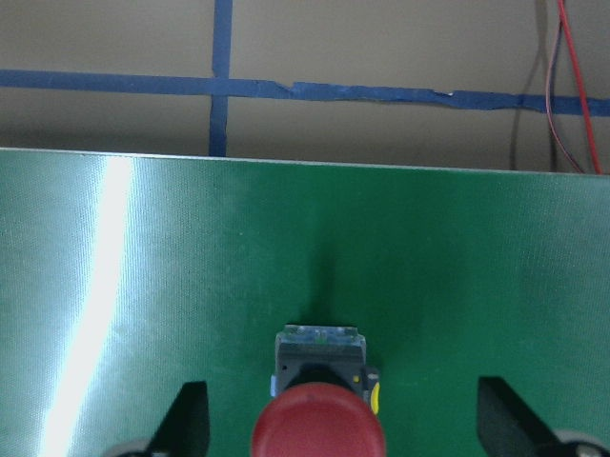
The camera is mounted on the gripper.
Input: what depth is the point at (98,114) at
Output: 25.7cm
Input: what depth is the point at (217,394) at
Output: 19.9cm
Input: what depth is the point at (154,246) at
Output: 19.4cm
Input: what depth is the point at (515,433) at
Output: 11.8cm
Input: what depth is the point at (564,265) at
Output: 18.8cm
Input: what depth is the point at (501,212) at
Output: 18.5cm
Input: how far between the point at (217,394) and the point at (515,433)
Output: 12.7cm
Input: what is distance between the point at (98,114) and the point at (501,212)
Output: 22.3cm
